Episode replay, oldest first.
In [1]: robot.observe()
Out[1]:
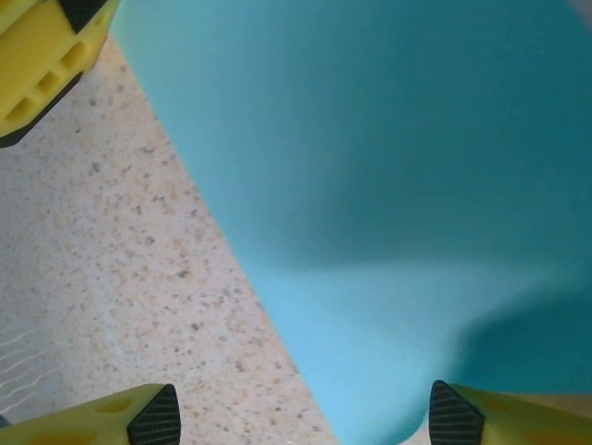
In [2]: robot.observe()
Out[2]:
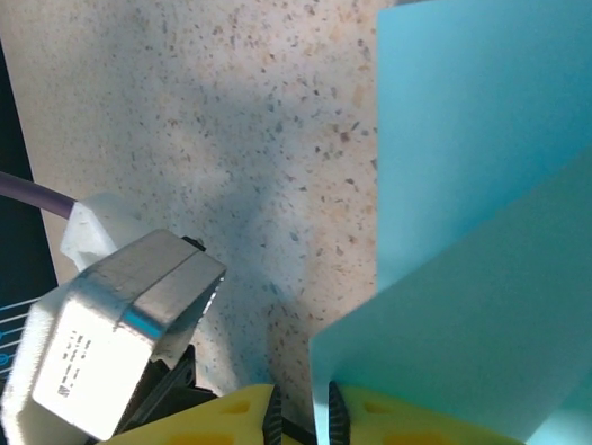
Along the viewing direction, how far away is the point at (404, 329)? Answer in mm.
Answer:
80 mm
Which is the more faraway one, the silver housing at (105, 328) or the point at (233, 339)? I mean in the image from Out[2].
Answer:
The point at (233, 339)
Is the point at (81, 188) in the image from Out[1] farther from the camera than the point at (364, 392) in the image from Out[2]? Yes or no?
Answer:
Yes
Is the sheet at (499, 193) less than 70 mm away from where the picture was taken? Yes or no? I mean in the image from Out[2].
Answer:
No
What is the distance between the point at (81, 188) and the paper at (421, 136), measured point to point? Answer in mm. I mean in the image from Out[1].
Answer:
156 mm
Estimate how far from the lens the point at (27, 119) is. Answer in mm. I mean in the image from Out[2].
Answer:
505 mm
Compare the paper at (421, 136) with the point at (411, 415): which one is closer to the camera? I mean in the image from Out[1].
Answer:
The paper at (421, 136)
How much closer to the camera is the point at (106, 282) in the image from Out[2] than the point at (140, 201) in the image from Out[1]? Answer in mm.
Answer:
64 mm
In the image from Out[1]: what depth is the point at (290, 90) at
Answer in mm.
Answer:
104 mm
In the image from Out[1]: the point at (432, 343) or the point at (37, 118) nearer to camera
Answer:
The point at (432, 343)
